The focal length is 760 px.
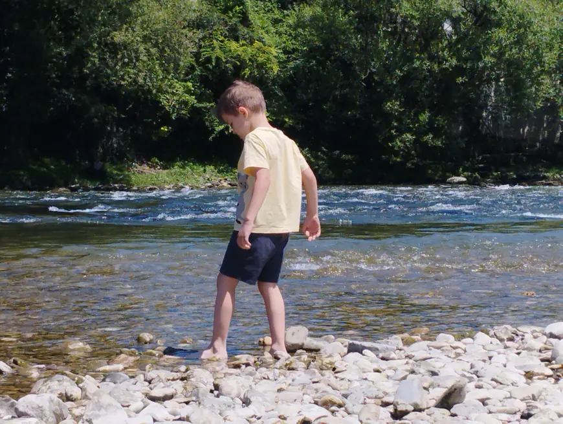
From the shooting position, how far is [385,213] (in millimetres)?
15906

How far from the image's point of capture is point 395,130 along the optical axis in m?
30.8

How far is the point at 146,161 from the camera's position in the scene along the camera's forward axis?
30.7m

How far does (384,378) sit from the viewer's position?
157 inches

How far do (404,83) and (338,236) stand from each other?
20683mm

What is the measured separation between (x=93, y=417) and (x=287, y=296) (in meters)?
3.61

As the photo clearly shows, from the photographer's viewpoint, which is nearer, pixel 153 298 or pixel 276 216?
pixel 276 216

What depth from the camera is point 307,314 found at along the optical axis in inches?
235

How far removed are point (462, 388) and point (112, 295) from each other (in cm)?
398

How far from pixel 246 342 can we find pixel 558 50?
29.3 m

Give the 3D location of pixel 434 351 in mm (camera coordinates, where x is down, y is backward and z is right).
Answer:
(829, -4551, 912)

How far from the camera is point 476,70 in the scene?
30.3 meters

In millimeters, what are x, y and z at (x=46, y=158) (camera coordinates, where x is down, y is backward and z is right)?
(-1948, -28047, -8635)

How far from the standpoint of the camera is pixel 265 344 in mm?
4996

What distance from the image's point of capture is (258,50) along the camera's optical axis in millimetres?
30812

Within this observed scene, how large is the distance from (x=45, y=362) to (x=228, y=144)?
2776cm

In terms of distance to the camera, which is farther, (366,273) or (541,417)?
(366,273)

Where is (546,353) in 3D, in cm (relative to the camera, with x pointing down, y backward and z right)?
(84, -453, 157)

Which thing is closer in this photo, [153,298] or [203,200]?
[153,298]

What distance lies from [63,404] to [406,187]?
2409 cm

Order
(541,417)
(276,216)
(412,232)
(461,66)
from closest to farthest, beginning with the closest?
(541,417)
(276,216)
(412,232)
(461,66)

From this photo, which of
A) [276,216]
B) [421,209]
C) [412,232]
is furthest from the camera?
[421,209]

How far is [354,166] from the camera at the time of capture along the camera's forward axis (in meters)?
31.3
